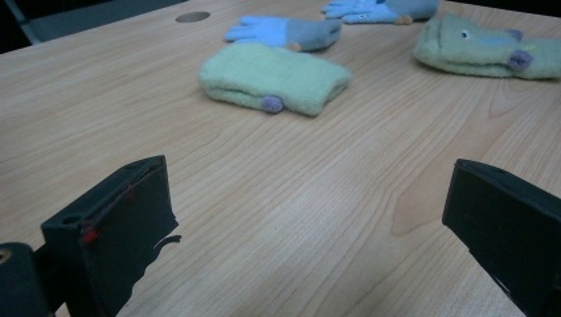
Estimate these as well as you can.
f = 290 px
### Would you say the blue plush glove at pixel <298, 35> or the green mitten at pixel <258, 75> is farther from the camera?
The blue plush glove, it's more distant.

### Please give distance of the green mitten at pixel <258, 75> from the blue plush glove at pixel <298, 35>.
approx 10.7 cm

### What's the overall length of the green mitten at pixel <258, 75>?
Roughly 10.9 cm.

